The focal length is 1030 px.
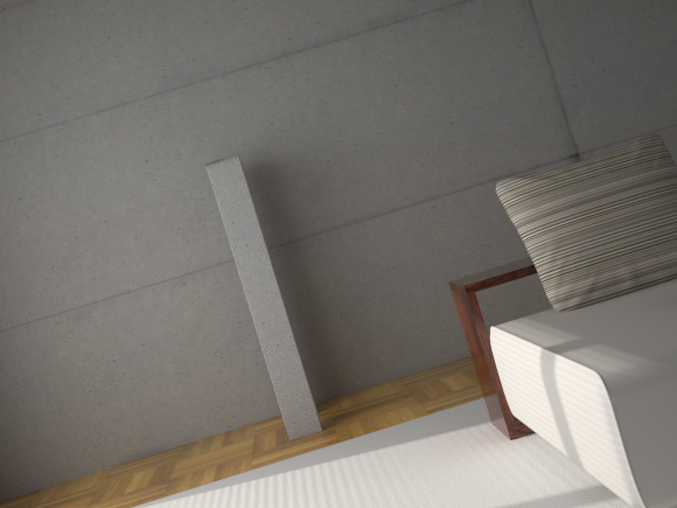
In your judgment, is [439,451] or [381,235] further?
[381,235]

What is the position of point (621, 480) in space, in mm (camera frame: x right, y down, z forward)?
(831, 664, 3095)

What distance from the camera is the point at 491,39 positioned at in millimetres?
7016

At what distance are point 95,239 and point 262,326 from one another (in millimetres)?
1559

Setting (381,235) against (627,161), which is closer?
(627,161)

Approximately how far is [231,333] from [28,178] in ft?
5.64

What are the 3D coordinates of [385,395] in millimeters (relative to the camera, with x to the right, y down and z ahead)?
(296, 890, 6566)

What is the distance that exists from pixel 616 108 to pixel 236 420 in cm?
334

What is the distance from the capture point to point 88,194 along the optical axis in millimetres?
6871

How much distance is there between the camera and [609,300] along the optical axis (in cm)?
431

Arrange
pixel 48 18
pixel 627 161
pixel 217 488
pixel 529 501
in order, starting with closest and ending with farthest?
pixel 529 501 < pixel 627 161 < pixel 217 488 < pixel 48 18

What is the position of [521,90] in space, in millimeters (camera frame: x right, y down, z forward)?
(1241, -1113, 7039)

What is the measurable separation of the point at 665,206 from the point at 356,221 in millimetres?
2855

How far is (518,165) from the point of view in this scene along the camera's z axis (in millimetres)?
7049

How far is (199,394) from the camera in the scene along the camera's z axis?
6948 millimetres

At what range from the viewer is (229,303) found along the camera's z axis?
6.95 meters

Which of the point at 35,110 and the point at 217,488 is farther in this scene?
the point at 35,110

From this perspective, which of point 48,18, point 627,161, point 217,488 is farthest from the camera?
point 48,18

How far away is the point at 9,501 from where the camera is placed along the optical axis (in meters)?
6.79

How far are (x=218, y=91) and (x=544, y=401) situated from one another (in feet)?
12.6

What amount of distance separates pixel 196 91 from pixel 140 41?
507mm

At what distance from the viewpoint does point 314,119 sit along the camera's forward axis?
6.95 m

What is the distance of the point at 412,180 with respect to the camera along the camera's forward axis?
701 cm
